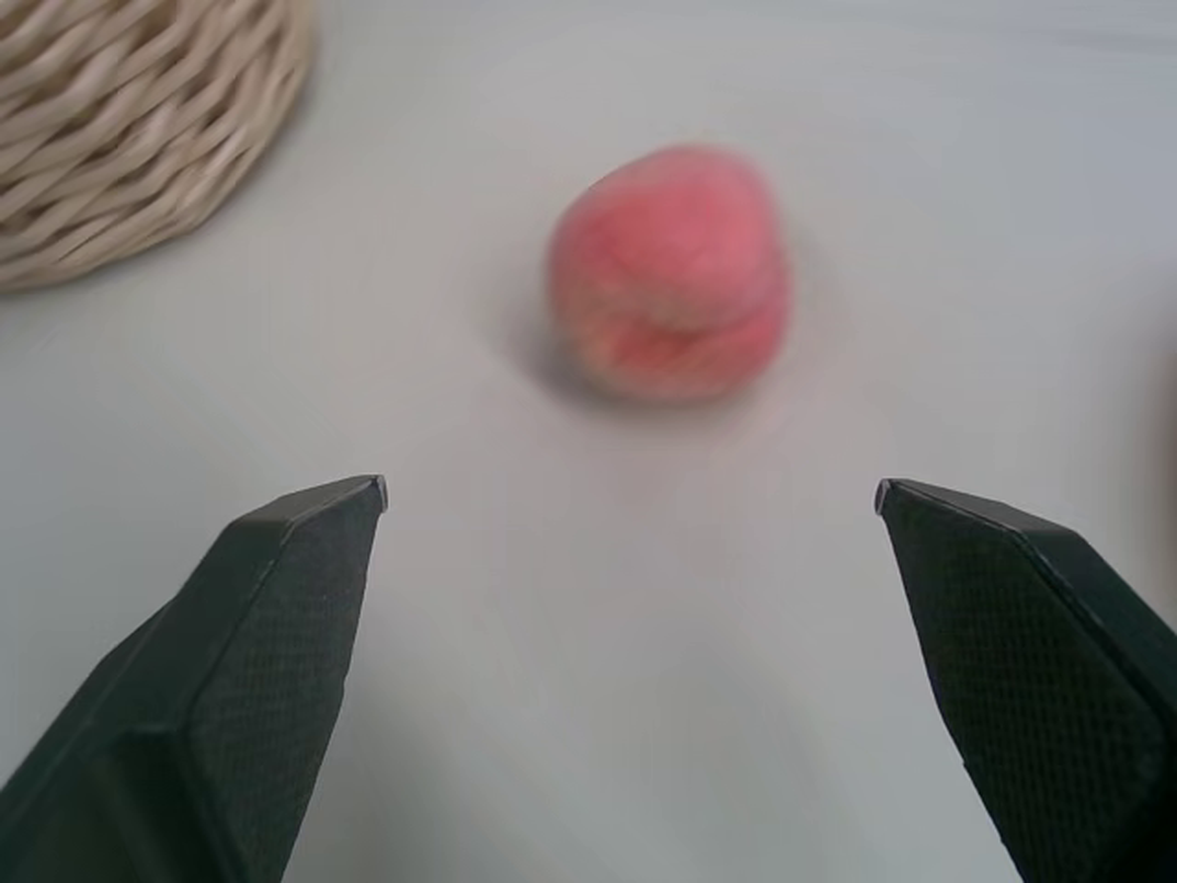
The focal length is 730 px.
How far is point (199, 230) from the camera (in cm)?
23.0
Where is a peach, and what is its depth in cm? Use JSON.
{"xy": [668, 271], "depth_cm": 15.3}
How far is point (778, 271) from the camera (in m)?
0.165
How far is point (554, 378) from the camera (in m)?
0.197
